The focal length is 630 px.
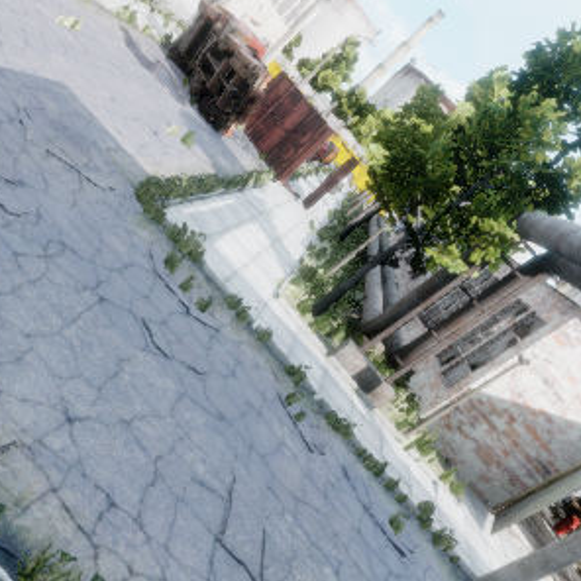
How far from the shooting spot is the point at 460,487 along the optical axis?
16380 millimetres

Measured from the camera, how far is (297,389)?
39.9 ft

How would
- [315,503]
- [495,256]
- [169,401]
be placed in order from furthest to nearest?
[495,256] > [315,503] > [169,401]

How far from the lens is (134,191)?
40.4ft

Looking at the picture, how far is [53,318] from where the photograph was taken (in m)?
6.78

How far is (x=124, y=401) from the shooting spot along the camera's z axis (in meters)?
6.83

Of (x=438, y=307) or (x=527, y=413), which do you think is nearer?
(x=527, y=413)

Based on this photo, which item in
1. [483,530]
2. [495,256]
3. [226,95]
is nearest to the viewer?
[495,256]

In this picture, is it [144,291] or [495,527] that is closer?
[144,291]

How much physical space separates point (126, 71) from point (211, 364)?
1339cm

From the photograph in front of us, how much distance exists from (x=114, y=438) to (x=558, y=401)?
49.2 feet

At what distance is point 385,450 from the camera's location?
46.9ft

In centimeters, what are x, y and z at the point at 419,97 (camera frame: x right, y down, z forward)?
(278, -437, 1640)

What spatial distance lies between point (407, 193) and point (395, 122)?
1631mm

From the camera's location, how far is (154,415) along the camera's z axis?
716 cm

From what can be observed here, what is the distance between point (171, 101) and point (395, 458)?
14.5 meters

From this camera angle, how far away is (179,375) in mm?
8434

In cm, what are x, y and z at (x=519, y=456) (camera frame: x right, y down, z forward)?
(616, 473, 1865)

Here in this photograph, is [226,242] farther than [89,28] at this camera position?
No

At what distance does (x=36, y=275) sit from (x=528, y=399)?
14.9m

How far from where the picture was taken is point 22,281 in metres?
6.77

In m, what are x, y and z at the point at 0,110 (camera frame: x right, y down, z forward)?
(-4.55, -2.82, 9.61)

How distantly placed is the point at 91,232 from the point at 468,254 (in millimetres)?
9626
